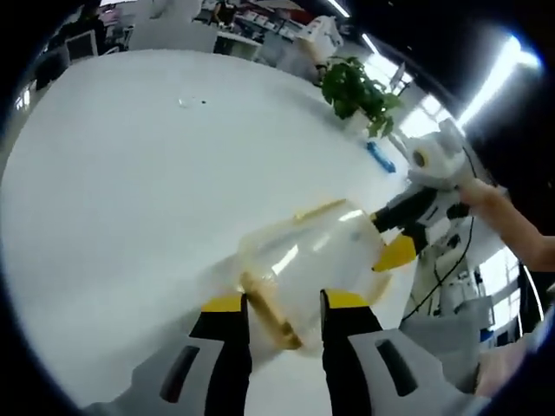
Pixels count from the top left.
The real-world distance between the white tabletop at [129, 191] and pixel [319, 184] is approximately 313 millimetres.
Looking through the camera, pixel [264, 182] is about 272 millimetres away.
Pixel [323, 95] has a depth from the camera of 677 millimetres.
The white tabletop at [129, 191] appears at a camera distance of 154 millimetres.
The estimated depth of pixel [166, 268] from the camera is 140 millimetres.
